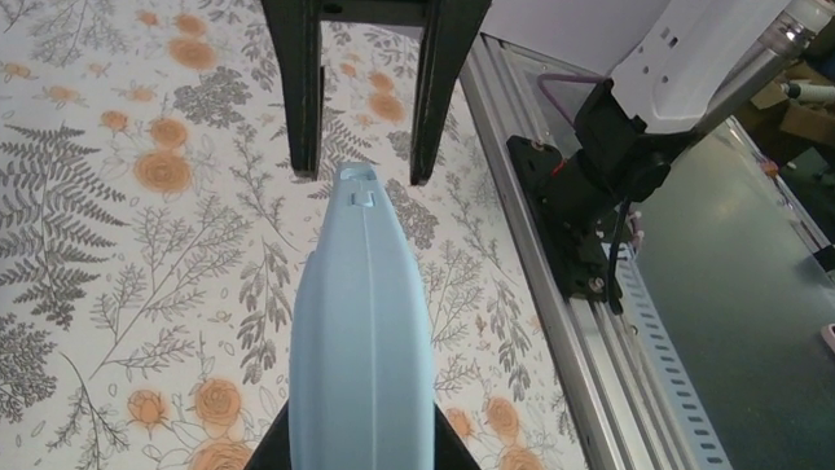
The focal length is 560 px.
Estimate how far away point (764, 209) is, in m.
0.793
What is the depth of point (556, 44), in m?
0.800
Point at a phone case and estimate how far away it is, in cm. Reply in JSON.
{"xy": [831, 339], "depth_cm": 63.6}
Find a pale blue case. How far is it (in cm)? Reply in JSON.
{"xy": [363, 355], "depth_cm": 6.7}
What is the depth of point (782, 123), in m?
2.877
